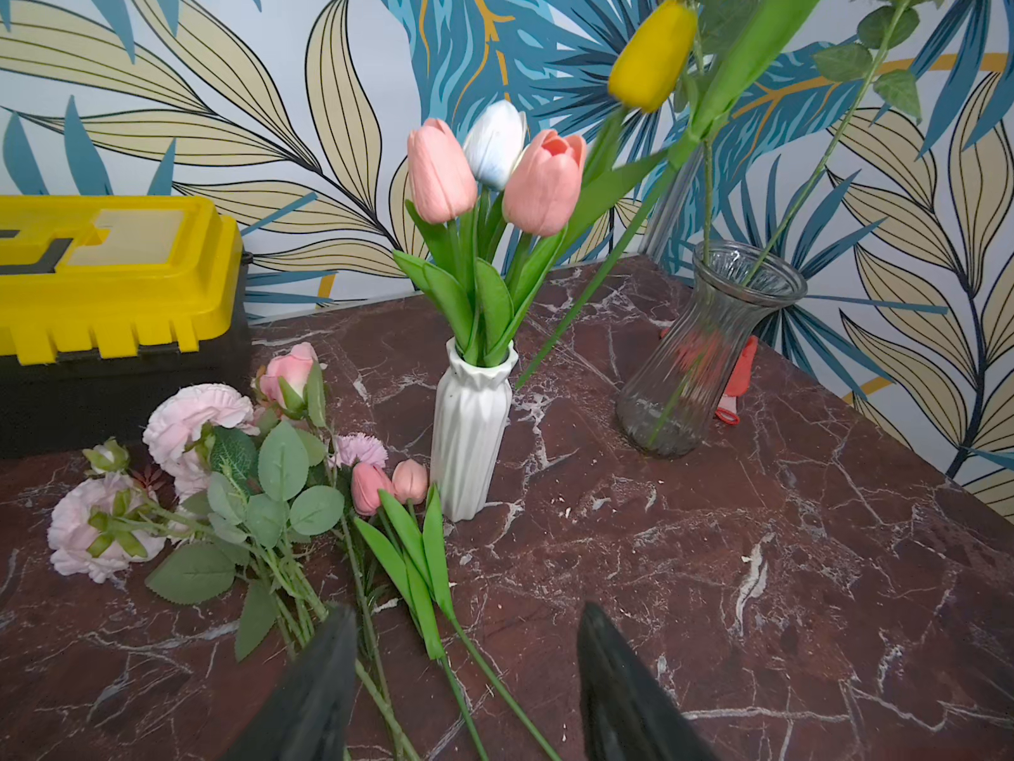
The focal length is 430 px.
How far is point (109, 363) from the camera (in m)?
0.345
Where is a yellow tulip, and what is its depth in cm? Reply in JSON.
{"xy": [652, 54], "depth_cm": 21.2}
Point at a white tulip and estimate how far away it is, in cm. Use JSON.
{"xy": [495, 141], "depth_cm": 23.6}
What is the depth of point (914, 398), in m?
0.605
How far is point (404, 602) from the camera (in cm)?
36.4
